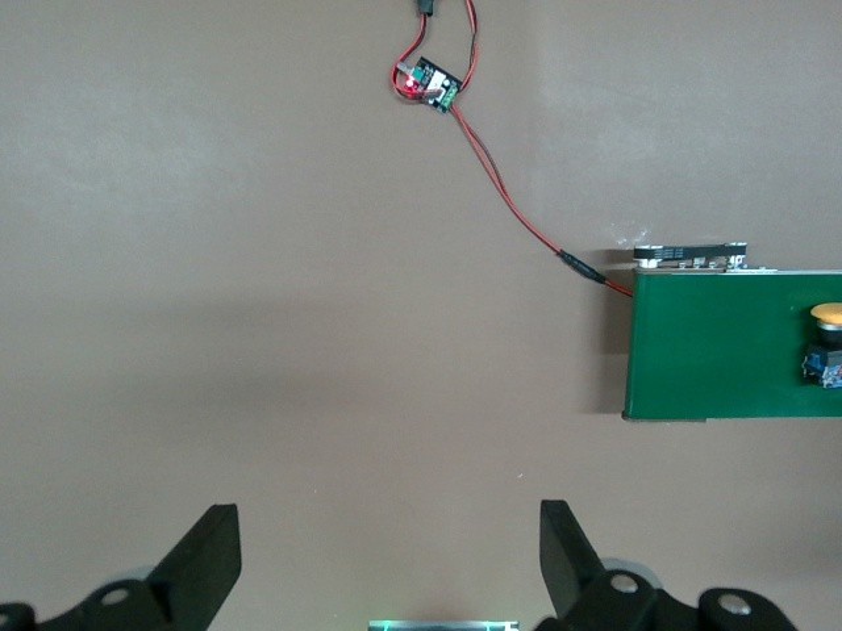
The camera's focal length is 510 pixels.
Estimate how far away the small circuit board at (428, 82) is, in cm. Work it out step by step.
True size ≈ 4.8 cm
Opposite edges: (412, 72), (453, 98)
Apparent size = √((453 − 412)² + (98 − 72)²) = 49 px
Distance from the camera = focal length × true size ÷ apparent size = 510 × 4.8 ÷ 49 = 50.0 cm
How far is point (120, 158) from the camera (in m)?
0.54
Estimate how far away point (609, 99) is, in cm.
51.7
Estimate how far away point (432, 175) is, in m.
0.54
